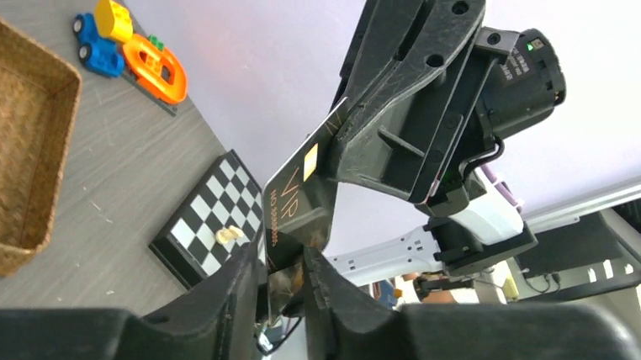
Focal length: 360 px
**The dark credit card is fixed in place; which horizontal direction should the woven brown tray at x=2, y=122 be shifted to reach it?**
Right.

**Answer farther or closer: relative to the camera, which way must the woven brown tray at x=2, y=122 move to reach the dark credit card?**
Closer.

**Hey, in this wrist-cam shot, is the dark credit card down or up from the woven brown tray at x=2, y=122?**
Down.

